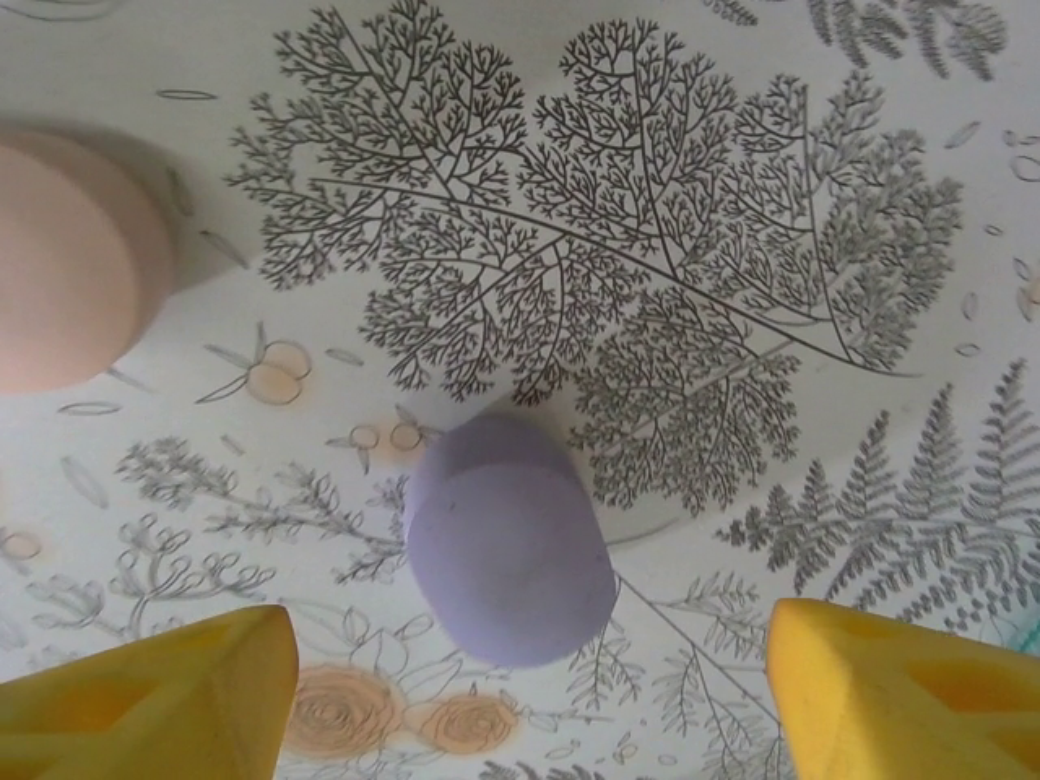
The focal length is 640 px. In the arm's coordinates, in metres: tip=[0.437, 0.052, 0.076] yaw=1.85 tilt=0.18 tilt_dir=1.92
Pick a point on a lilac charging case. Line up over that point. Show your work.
Lilac charging case: pixel (507, 548)
Where the gripper would land: (498, 500)
Error right in the picture ≈ 0.002 m
Error up in the picture ≈ -0.011 m
Picture right, in the arm's axes = (cos(yaw), sin(yaw)) = (cos(1.85), sin(1.85)) = (-0.276, 0.961)
Picture up, in the arm's axes = (-sin(yaw), cos(yaw)) = (-0.961, -0.276)
Move = error right · picture right + error up · picture up = 0.002 · (-0.276, 0.961) + (-0.011) · (-0.961, -0.276) = (0.010, 0.005) m
New position = tip + move = (0.437, 0.052) + (0.010, 0.005) = (0.447, 0.057) m
Distance to move = √(0.010² + 0.005²) = 0.011 m
Lined up already (within 0.02 m)? 0.011 < 0.02, so yes
